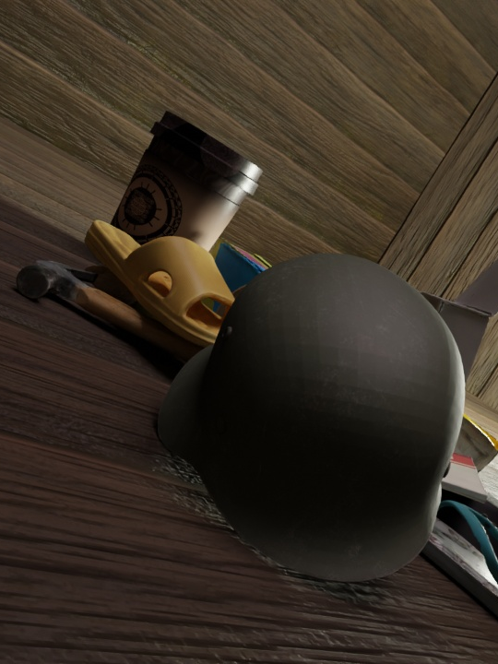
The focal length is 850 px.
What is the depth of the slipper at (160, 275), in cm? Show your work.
Opposite edges: (91, 224), (224, 313)
Actual size parallel to the image plane ≈ 16.7 cm
Size in pixels = √((224 - 91)² + (313 - 224)²) = 160 px
Depth = focal length · actual size / size in pixels = 850 · 16.7 / 160 = 88.7 cm
